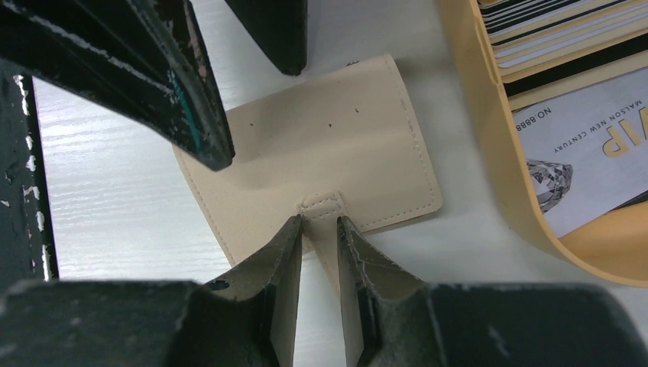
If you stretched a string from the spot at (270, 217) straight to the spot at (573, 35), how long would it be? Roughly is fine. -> Around 0.14 m.
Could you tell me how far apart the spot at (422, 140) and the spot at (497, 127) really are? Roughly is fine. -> Around 0.03 m.
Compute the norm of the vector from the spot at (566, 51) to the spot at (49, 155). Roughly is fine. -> Around 0.26 m.
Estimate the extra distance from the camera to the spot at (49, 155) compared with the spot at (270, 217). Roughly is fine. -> Around 0.04 m.
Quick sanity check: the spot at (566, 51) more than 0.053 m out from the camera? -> Yes.
